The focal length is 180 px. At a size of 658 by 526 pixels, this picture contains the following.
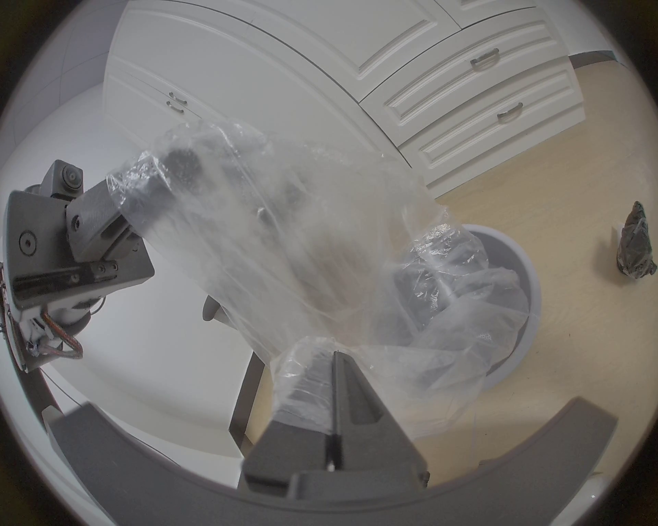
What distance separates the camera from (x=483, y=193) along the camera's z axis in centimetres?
44.5

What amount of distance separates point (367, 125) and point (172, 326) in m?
1.16

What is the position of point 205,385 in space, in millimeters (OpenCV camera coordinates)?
(-613, 600, 658)

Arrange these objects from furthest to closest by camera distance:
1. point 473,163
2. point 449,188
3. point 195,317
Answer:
1. point 195,317
2. point 449,188
3. point 473,163

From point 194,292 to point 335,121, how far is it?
995 mm

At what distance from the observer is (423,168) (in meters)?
0.53

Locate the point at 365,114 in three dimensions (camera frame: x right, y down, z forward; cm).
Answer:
(11.0, -45.2, 43.5)

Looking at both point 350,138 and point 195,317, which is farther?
point 195,317

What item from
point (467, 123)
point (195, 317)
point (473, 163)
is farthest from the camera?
point (195, 317)

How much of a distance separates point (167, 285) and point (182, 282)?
8.1cm

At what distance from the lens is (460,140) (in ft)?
1.35

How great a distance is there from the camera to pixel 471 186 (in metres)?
0.50

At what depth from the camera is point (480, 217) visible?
0.42 meters

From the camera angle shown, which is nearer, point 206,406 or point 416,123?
point 416,123

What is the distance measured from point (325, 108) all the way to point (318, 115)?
3.1 centimetres

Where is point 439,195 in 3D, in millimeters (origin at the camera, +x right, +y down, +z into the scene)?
(428, -267, 596)

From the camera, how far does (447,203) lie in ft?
1.81

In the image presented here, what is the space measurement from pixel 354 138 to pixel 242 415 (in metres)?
1.35

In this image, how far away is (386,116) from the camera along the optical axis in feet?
1.38

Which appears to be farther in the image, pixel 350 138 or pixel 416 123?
pixel 350 138

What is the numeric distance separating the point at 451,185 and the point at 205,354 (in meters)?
1.32

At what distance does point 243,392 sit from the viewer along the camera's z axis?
2.516ft

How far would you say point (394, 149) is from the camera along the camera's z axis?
1.650 ft
